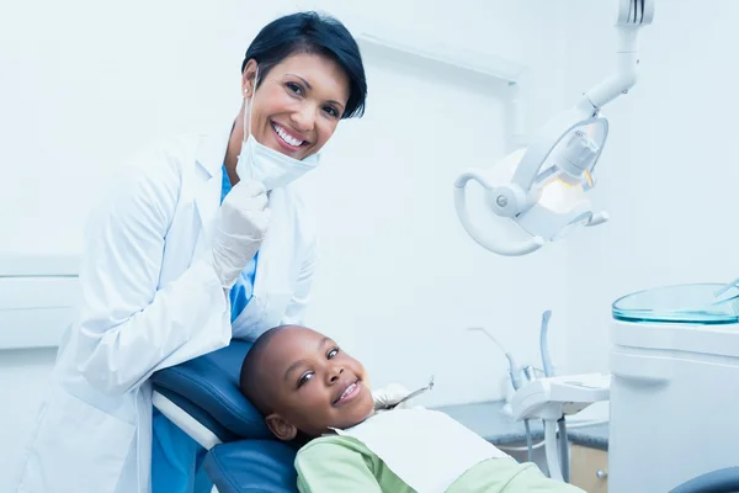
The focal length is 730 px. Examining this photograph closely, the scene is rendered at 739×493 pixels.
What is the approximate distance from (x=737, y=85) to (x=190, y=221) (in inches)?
79.4

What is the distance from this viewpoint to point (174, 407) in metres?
1.21

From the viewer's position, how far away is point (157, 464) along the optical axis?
136cm

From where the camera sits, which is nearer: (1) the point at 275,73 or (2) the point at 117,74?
(1) the point at 275,73

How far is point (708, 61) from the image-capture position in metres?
2.59

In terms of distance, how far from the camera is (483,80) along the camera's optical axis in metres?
2.83

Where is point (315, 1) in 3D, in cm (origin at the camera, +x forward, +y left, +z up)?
(228, 17, 76)

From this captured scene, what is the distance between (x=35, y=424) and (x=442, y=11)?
1.98 metres

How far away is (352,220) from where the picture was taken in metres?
2.40

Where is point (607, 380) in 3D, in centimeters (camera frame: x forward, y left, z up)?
(140, -45, -25)

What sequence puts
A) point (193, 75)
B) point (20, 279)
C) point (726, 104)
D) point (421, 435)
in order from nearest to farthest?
point (421, 435)
point (20, 279)
point (193, 75)
point (726, 104)

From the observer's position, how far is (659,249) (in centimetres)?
271

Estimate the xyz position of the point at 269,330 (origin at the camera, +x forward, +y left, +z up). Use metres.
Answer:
(1.40, 0.19, -0.16)

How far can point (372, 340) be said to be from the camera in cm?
242

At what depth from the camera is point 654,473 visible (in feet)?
3.88

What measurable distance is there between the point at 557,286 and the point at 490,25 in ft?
3.54

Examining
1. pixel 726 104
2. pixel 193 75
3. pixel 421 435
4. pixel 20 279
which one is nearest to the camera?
pixel 421 435

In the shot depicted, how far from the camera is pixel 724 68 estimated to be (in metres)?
2.54

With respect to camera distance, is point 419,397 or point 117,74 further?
point 419,397

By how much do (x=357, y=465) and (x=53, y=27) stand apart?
1.32 m

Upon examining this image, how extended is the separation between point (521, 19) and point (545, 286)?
1.08 metres

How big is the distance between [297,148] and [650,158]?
70.6 inches

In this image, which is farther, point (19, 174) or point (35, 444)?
point (19, 174)
